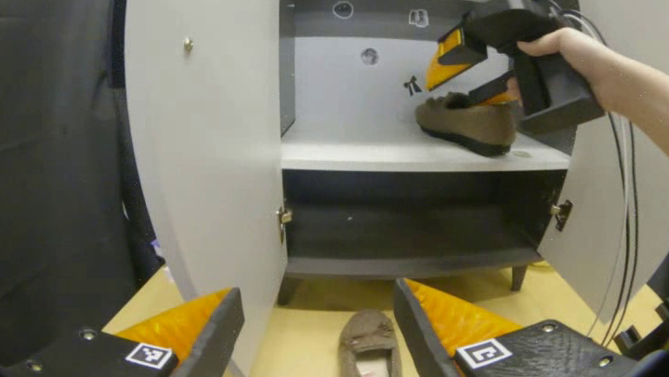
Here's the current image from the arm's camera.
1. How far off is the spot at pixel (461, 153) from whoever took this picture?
413 millimetres
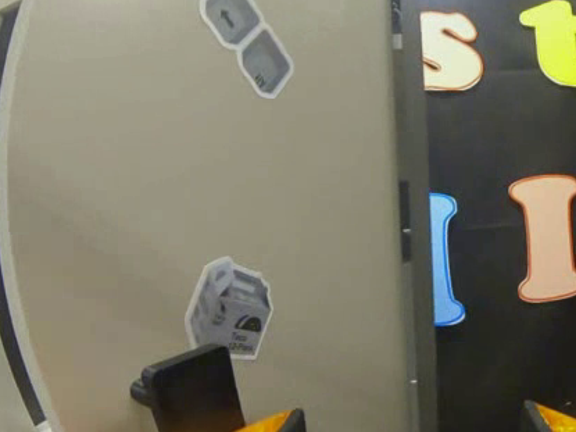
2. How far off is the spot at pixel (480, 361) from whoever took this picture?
815 millimetres
